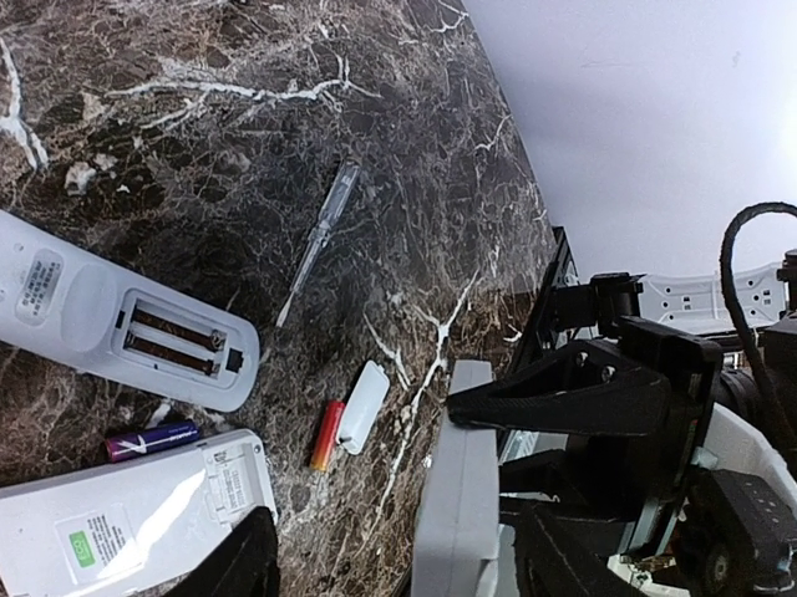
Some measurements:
Listing the bluish-purple cylindrical battery @ <153, 440> and the orange battery @ <328, 438> by position from left to right, someone accidentally reversed the order. Which ended up first, the bluish-purple cylindrical battery @ <153, 440> or the orange battery @ <328, 438>?
Answer: the orange battery
If you rotated the image a full 360 degrees, which side of the bluish-purple cylindrical battery @ <153, 440> would the orange battery @ <328, 438> be on, right or left?
Answer: right
If the camera moved only as far as the orange battery @ <328, 438> is away, would it still fall short of the bluish-purple cylindrical battery @ <153, 440>?
Answer: no
Assuming they are the same real size, which would fill less of this camera's frame, the orange battery @ <328, 438> or the bluish-purple cylindrical battery @ <153, 440>?
Answer: the orange battery
